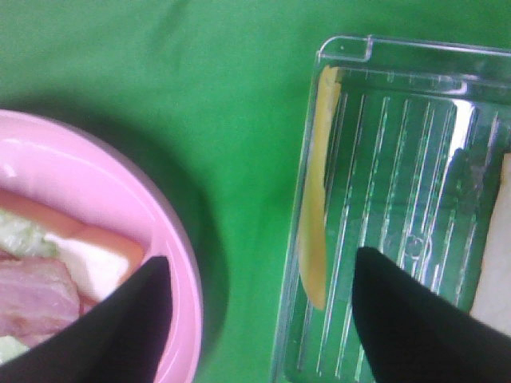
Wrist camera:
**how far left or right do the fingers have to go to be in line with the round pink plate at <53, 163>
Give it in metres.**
left by 0.111

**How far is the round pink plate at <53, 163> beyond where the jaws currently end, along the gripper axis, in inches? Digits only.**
4.5

